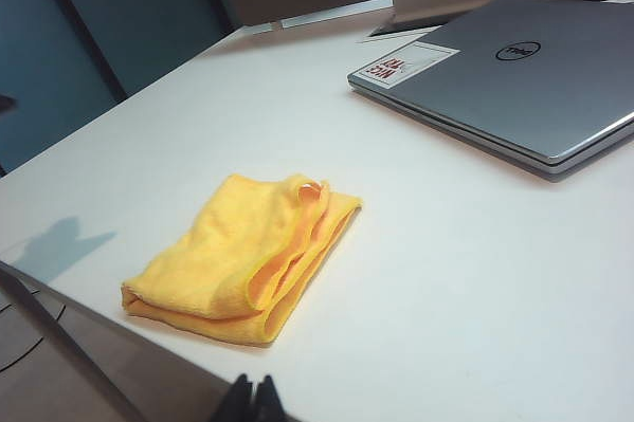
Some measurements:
Q: Tool tip moves 30 centimeters along its heading. Still short of the rag at (242, 255) afterwards? Answer yes or no.
A: No.
Q: is the gripper right of the rag at (242, 255)
Answer yes or no.
A: Yes.
